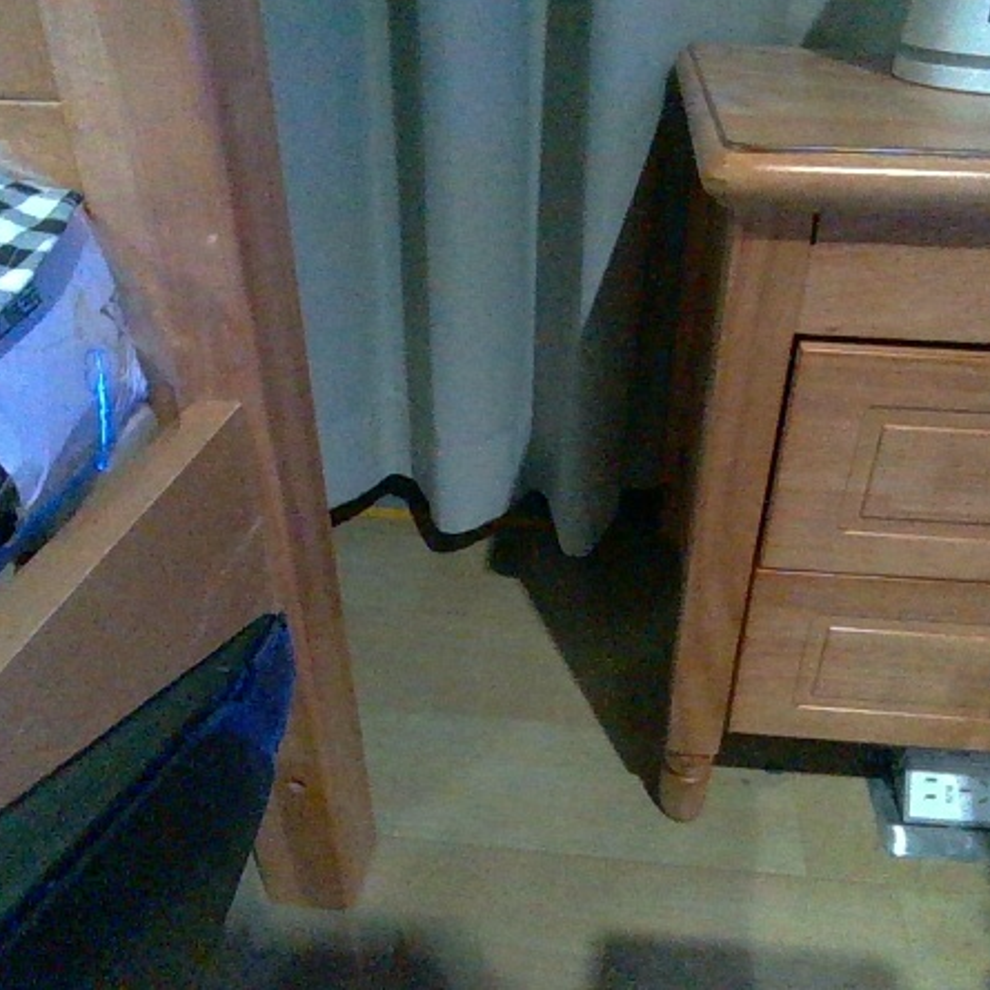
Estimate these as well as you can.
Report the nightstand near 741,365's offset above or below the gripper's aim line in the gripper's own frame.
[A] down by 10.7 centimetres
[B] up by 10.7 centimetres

[A] down by 10.7 centimetres

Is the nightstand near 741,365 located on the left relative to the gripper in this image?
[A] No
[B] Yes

[A] No

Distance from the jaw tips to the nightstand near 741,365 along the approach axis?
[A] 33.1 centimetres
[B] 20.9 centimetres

[A] 33.1 centimetres

